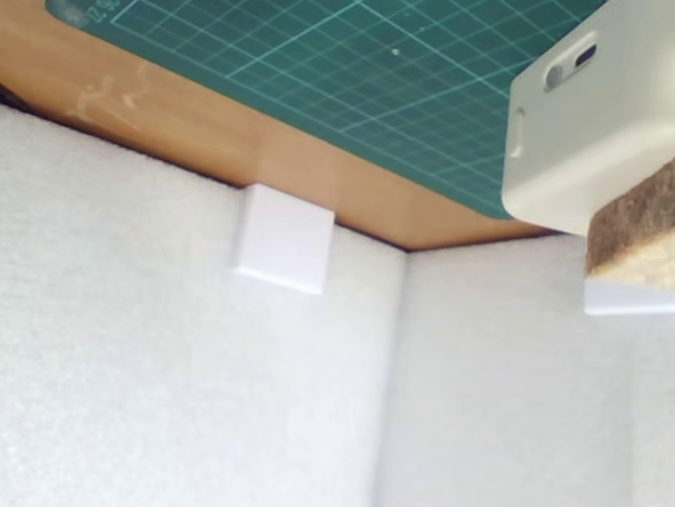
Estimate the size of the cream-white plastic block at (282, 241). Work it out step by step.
Real size ≈ 6.6 cm
Edges: (273, 284), (293, 197)
Apparent size = sqrt((293 - 273)^2 + (284 - 197)^2) = 89 px
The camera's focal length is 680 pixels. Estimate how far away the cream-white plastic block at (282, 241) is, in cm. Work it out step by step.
Distance from the camera = focal length * real size / apparent size = 680 * 6.6 / 89 = 50.4 cm
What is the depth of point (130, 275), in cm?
44.4
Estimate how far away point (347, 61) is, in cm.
31.3
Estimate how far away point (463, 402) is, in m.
0.505
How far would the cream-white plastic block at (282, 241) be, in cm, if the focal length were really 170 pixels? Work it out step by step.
Distance from the camera = focal length * real size / apparent size = 170 * 6.6 / 89 = 12.6 cm
